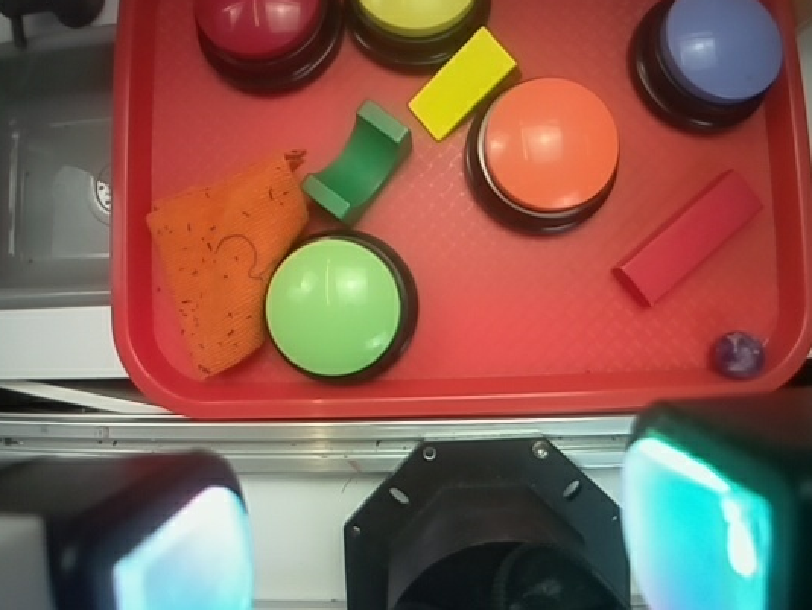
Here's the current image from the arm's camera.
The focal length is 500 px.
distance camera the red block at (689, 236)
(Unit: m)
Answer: 0.282m or so.
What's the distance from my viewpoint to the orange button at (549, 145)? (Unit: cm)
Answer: About 26.1cm.
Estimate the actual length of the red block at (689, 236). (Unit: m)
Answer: 0.095m or so.
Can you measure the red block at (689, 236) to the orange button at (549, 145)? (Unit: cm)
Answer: It's about 9.8cm.
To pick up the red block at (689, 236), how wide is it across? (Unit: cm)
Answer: 3.1cm or so.
